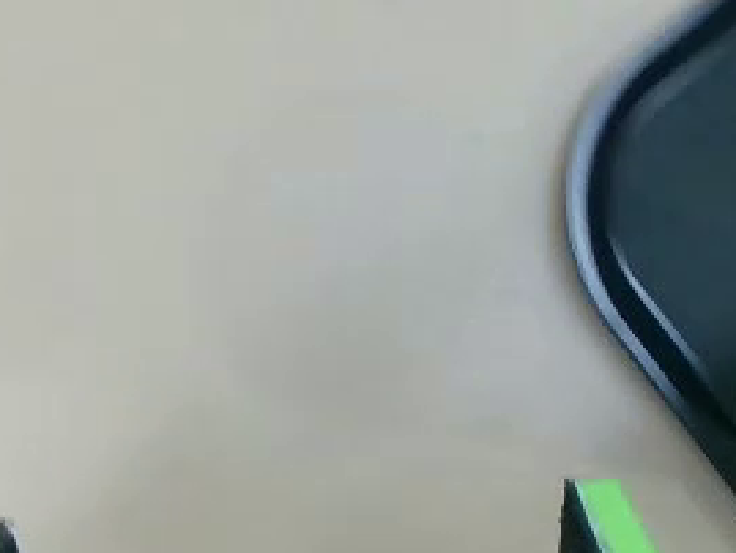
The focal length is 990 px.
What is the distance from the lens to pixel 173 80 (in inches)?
11.55

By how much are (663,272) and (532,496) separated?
7.7 centimetres

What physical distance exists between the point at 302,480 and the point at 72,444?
71mm

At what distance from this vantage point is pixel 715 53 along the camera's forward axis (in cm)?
28.7

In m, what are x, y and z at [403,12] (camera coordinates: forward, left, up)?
(0.292, -0.011, 0.080)

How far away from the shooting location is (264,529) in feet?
0.943

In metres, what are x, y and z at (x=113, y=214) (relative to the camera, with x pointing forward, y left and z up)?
(0.292, 0.077, 0.018)

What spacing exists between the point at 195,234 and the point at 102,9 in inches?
3.08

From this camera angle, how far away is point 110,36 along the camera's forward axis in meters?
0.295

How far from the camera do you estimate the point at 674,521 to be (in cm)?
28.4

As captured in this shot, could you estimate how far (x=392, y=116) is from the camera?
0.954 feet

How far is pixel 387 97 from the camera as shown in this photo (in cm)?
29.1

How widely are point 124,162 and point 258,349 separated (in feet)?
0.229

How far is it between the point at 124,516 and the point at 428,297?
0.113 m

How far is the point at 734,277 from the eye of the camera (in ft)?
0.934

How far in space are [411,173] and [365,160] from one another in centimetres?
1.4

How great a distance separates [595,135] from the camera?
28.4 cm

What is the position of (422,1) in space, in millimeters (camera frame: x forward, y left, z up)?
(292, -17, 83)
